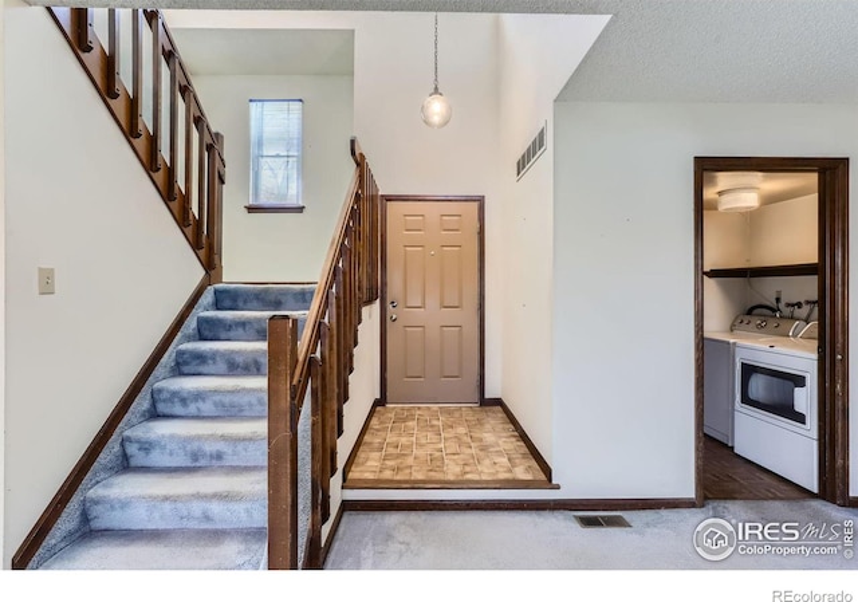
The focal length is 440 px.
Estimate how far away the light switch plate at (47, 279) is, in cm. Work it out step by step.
Endpoints: (46, 267), (46, 295)
Real span ≈ 11.3 cm
Span in the image = 295 − 267 = 28 px
Distance = focal length × real span ÷ span in the image = 440 × 11.3 ÷ 28 = 177.6 cm
